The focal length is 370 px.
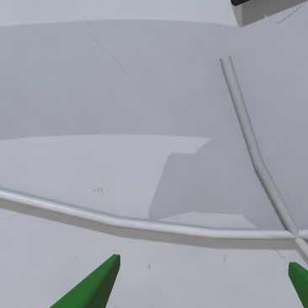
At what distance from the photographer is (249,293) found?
0.208 meters

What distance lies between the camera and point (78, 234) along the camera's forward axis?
8.33 inches

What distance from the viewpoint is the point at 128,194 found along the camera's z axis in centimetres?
20.5

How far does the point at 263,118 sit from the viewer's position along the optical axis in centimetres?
19.2

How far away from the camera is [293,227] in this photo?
0.194 metres

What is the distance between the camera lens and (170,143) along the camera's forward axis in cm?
19.9

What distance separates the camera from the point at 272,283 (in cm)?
20.5

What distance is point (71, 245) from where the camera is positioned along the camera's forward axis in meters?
0.213

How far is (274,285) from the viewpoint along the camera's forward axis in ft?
0.674
